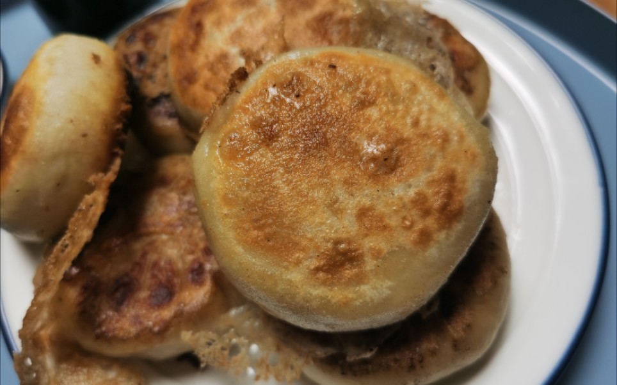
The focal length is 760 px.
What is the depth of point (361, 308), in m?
0.207
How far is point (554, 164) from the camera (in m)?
0.267
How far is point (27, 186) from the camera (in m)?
0.243
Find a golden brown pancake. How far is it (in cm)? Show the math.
Pixel: (341, 185)
Opposite edges: (198, 196), (495, 178)
Size in the image = √((495 - 198)² + (196 - 178)²) = 298 px
True size ≈ 8.3 cm
Distance = focal length × true size / size in the image = 760 × 8.3 / 298 = 21.2 cm
